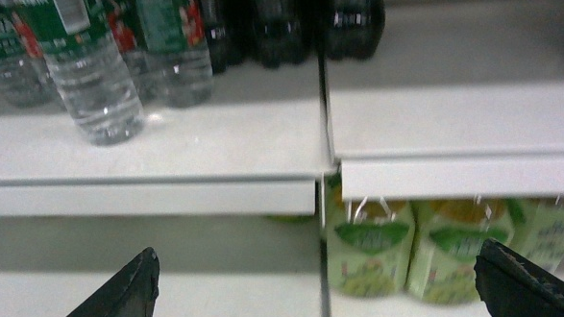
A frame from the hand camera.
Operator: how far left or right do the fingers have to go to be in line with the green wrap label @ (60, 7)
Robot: Measured sideways from the fingers, the position of the green wrap label @ (60, 7) is 0.173 metres to the left.
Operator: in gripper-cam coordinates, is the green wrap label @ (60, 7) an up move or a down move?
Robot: In the wrist camera frame, the gripper points at the green wrap label @ (60, 7) by going up.
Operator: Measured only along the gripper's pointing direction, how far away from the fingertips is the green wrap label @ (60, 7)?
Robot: Projected onto the approach axis, the distance from the fingertips to the green wrap label @ (60, 7) comes to 0.223 metres.
